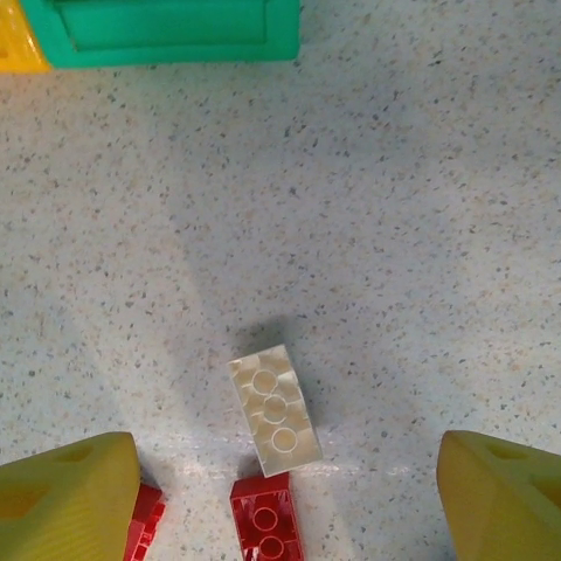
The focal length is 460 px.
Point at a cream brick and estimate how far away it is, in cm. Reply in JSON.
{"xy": [276, 409], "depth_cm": 23.6}
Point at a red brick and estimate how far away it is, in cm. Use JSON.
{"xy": [269, 520], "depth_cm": 24.1}
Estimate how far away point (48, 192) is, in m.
0.254
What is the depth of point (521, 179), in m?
0.244
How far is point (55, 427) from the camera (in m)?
0.263
